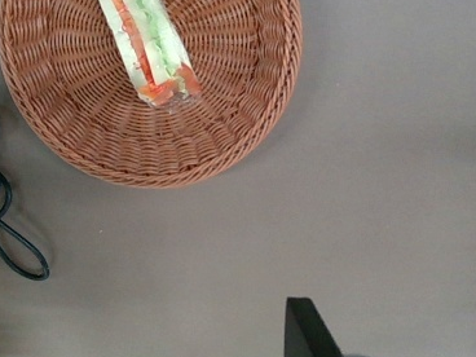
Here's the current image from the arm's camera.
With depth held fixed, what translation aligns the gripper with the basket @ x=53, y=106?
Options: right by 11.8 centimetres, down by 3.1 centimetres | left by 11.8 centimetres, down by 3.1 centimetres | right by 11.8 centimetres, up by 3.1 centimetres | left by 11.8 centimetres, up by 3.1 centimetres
left by 11.8 centimetres, up by 3.1 centimetres
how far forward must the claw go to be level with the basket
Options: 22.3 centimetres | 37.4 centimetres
37.4 centimetres
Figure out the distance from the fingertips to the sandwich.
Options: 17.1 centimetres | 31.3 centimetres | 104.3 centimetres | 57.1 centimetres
31.3 centimetres
